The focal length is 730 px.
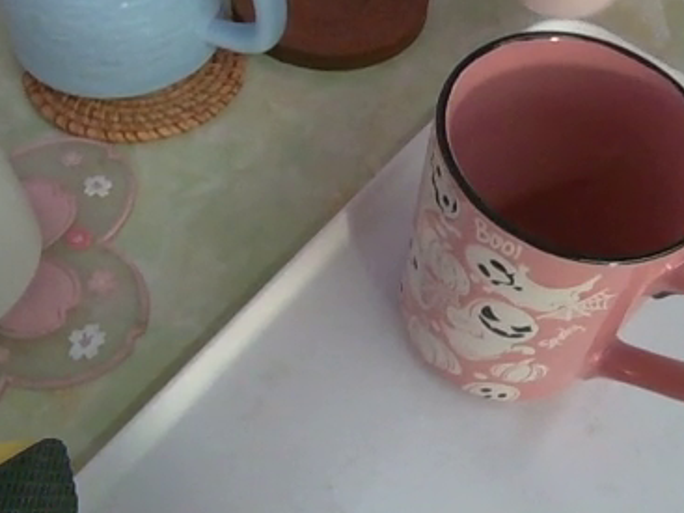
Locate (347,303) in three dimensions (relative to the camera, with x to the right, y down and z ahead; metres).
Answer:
(0.003, 0.019, 0.309)

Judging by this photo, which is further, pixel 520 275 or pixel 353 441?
pixel 353 441

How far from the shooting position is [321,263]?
317mm

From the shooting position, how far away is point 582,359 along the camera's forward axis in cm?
25.0

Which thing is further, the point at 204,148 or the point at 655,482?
the point at 204,148

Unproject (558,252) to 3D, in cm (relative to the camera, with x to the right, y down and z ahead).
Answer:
(5.7, -0.1, 18.9)

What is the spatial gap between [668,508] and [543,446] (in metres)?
0.051

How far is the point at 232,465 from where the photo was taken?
0.276 m

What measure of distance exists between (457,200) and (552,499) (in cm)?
13.5

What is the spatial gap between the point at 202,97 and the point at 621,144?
0.204 meters

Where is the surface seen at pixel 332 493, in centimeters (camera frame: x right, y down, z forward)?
(-0.3, 8.5, 27.2)

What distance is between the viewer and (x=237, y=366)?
0.964 ft

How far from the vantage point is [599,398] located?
292 mm

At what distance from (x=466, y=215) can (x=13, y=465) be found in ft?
0.455

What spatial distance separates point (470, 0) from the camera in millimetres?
411

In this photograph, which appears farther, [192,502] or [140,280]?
[140,280]

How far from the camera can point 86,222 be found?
1.070 feet

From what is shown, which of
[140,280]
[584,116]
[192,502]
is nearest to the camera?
[584,116]

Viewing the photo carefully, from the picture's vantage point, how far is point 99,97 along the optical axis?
1.163 feet

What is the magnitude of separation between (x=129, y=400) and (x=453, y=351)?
124mm

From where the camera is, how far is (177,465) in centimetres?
27.5

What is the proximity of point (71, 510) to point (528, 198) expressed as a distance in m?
0.216

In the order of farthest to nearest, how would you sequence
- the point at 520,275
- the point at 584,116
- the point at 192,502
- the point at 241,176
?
the point at 241,176 → the point at 192,502 → the point at 584,116 → the point at 520,275
